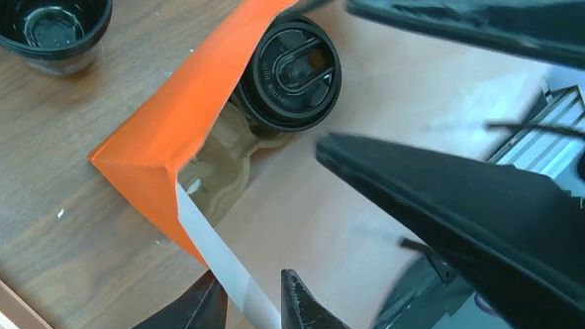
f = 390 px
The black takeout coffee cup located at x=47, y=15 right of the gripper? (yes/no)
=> No.
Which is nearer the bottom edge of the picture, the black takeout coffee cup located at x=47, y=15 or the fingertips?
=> The fingertips are nearer the bottom of the picture than the black takeout coffee cup located at x=47, y=15.
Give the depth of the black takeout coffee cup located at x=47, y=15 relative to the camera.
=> That's 31 cm.
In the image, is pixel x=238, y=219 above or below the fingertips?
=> In the image, pixel x=238, y=219 is above the fingertips.
